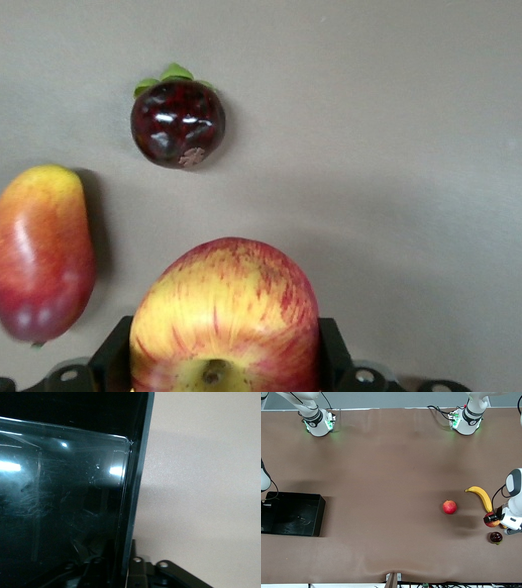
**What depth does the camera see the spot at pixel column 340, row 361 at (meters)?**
0.122 metres

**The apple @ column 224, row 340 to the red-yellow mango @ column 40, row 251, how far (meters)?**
0.175 metres

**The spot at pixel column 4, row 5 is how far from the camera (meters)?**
0.273 metres

